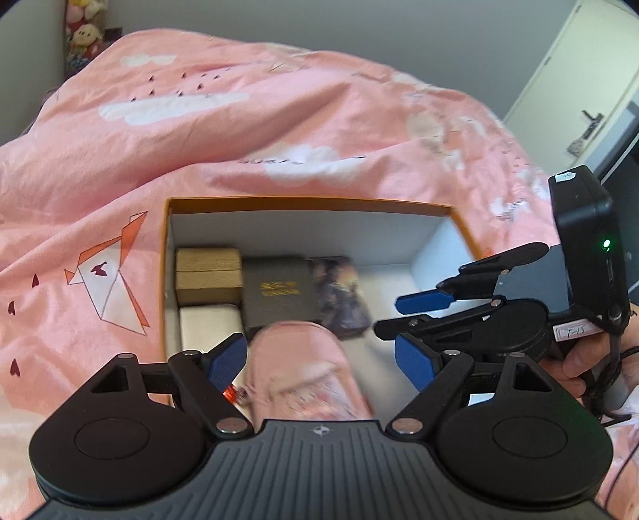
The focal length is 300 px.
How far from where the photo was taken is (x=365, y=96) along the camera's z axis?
1.422ft

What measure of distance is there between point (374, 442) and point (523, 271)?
176mm

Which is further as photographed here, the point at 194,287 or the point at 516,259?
the point at 194,287

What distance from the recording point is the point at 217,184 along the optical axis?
1.108ft

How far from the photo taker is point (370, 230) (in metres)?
0.308

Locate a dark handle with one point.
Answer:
(594,121)

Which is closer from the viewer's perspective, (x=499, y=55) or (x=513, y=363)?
(x=513, y=363)

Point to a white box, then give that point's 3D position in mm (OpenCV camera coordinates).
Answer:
[208, 326], at (-98, 52, 244)

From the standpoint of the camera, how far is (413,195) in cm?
41.0

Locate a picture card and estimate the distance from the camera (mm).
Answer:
(340,296), 312 mm

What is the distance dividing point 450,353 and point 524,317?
0.252 feet

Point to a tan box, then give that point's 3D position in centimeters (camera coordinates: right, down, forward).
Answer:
(208, 274), at (-9.5, 0.6, 24.0)

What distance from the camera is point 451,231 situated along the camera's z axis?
1.041 ft

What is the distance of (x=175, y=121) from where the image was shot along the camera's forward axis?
302 millimetres

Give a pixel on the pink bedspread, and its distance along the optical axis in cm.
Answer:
[239, 132], 34.9 cm

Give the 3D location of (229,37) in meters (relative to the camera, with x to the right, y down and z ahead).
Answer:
(-0.545, -1.378, 1.333)

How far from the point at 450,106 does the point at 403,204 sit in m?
0.966

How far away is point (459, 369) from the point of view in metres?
0.087

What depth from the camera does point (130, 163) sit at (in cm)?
27.4

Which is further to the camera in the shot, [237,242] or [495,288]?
[237,242]

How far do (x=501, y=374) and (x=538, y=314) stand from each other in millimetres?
87

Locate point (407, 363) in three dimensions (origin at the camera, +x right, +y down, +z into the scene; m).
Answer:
(0.039, 0.043, 0.126)

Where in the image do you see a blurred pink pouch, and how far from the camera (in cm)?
(307, 376), 21.6 cm
